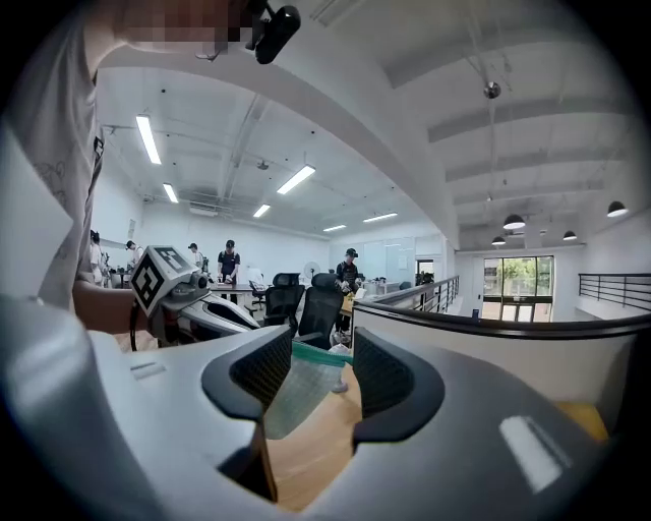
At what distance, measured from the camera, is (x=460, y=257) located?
17.327 ft

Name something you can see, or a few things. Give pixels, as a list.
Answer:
- pouch [300,387]

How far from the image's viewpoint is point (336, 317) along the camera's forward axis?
50.41 inches

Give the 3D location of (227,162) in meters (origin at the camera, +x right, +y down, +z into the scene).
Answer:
(-2.136, -2.039, 2.746)

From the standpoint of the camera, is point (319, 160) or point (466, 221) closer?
point (319, 160)

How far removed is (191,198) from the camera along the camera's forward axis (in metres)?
3.904

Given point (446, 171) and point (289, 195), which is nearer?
point (446, 171)

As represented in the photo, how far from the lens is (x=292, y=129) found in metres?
2.336

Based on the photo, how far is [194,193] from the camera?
3.937m

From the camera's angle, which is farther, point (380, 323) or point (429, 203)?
point (429, 203)

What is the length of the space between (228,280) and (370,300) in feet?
10.139

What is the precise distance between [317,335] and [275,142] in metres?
3.409

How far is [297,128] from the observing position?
2318 mm

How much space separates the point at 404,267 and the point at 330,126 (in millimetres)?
4983

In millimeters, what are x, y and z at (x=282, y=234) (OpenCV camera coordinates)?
(-1668, -807, 5911)

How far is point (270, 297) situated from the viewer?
1510 millimetres

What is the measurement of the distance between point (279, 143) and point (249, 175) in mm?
1500

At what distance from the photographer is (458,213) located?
442.4cm
